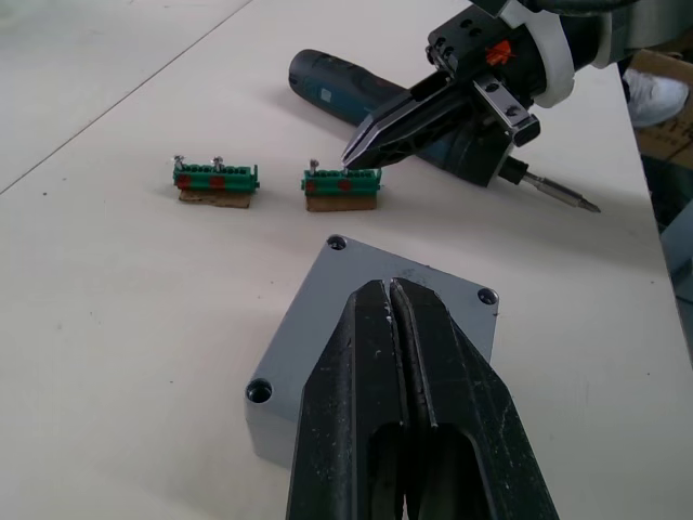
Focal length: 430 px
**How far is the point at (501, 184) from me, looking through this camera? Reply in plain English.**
The camera sees the point at (501, 184) at a depth of 297 millimetres.

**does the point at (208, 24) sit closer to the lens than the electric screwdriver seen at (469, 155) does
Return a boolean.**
false

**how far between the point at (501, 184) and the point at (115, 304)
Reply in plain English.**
Going straight from the point at (501, 184) to the point at (115, 304) covers 251 millimetres.

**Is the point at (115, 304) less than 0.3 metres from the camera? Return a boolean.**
true

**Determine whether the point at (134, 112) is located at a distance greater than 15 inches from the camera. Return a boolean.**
false

